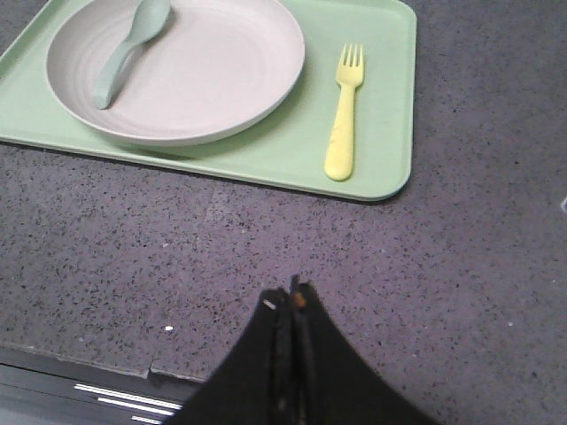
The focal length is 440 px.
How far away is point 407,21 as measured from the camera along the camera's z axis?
0.45m

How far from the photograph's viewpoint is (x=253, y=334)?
0.09 metres

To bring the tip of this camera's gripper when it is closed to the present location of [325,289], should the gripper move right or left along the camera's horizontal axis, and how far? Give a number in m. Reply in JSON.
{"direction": "right", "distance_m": 0.027}

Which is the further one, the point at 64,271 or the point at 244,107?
the point at 244,107

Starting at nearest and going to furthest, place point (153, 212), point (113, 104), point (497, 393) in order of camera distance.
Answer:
point (497, 393), point (153, 212), point (113, 104)

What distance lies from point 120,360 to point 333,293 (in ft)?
0.45

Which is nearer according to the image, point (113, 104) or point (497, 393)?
point (497, 393)

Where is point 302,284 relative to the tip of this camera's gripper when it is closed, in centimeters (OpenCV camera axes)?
(1.0, 1.8, 14.7)

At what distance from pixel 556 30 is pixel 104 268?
48.9 centimetres

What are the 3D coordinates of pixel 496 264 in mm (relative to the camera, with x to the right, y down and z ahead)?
(149, 43, 304)

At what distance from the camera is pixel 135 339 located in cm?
27.1

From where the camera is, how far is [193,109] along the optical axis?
38.2 cm

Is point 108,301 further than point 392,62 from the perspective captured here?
No

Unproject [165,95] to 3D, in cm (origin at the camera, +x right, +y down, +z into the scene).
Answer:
(-10.3, -9.5, 39.0)

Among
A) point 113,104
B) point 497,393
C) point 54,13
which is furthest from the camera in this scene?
point 54,13

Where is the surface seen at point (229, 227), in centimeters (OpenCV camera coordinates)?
(-3.8, 1.8, 31.8)

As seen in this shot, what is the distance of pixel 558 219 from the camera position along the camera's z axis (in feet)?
1.07

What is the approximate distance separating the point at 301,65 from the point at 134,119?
0.490ft

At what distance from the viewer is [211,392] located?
0.07 m

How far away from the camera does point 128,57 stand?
0.42m

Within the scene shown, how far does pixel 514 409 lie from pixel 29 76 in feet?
1.49

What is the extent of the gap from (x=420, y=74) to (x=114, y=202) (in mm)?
296

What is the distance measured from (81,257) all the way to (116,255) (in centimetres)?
2.3

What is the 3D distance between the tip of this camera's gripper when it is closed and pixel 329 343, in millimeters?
34

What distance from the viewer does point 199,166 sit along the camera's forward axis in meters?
0.33

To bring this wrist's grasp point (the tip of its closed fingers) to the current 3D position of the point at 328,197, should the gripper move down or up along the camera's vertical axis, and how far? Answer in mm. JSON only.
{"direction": "up", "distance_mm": 35}

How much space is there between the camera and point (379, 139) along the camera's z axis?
36.5cm
